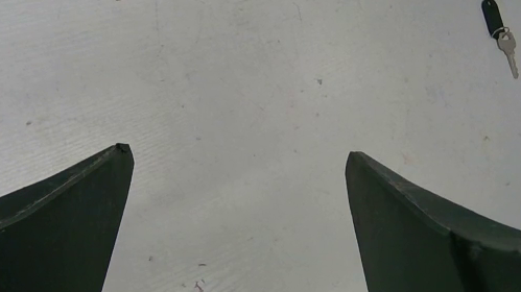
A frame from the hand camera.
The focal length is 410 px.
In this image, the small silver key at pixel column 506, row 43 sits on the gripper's right.
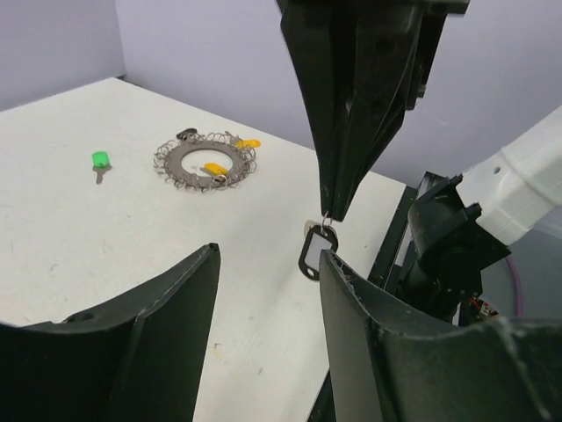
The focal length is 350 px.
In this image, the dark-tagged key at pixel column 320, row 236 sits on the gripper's right.
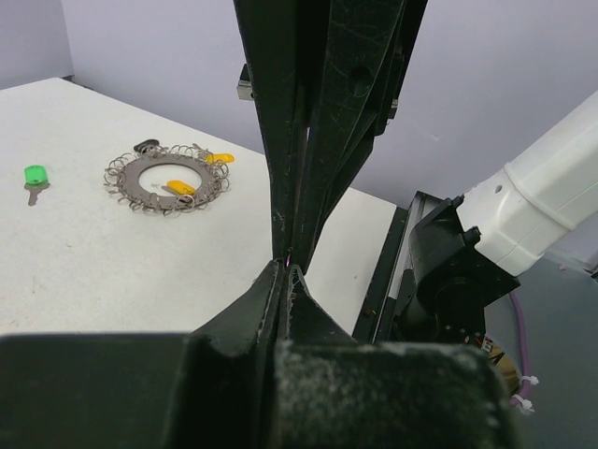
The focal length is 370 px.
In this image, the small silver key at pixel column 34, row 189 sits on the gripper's left.
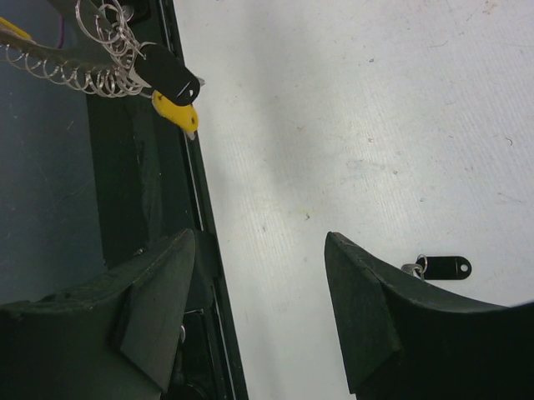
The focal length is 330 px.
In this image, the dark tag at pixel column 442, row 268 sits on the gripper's right.
